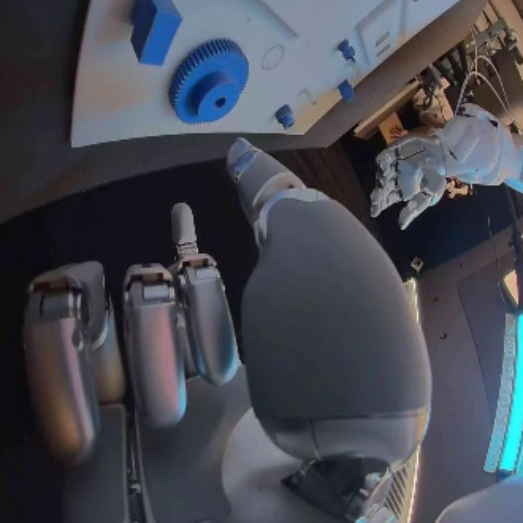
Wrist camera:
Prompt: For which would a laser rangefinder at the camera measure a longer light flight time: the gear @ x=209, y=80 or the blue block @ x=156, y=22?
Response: the gear

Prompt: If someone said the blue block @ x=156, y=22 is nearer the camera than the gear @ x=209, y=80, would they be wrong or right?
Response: right

